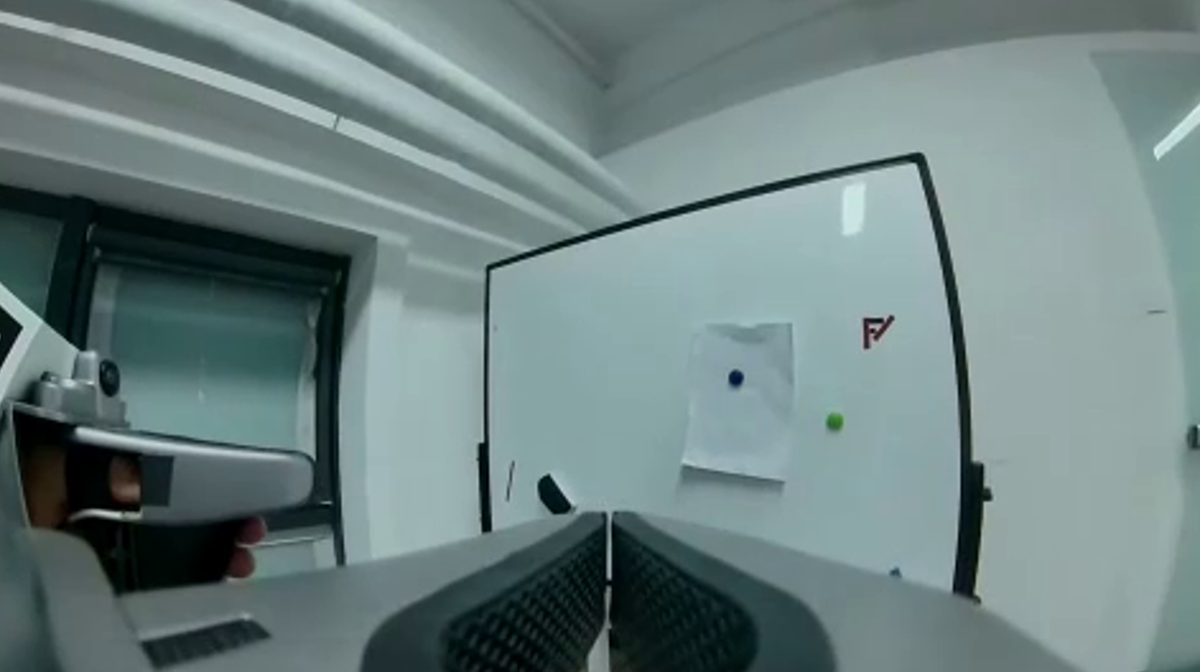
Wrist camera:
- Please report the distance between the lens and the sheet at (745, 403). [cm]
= 72.5
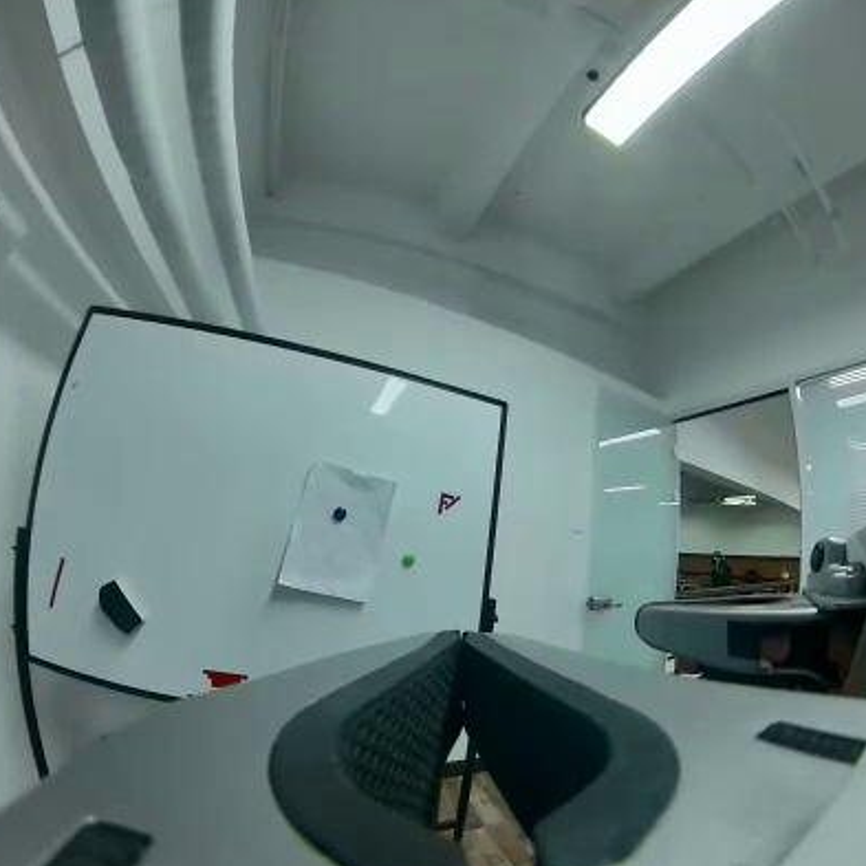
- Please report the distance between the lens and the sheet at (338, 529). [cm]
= 74.5
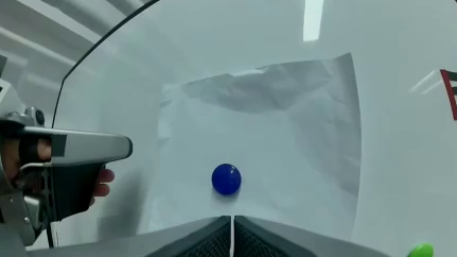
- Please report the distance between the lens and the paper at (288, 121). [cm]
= 14.1
